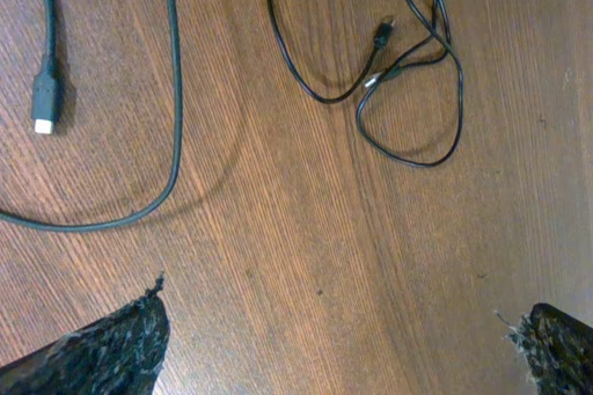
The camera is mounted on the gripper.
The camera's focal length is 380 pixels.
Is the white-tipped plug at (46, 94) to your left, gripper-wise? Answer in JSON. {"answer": true}
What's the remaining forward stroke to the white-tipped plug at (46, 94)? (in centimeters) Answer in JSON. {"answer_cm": 12.7}
